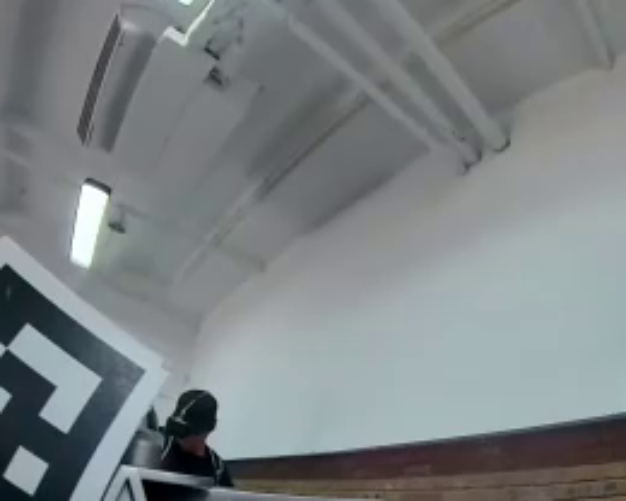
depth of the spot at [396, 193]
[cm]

226.6

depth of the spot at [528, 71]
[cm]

162.9

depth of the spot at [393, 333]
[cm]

169.6

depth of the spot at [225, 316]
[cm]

399.1

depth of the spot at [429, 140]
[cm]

173.9

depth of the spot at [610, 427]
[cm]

77.0

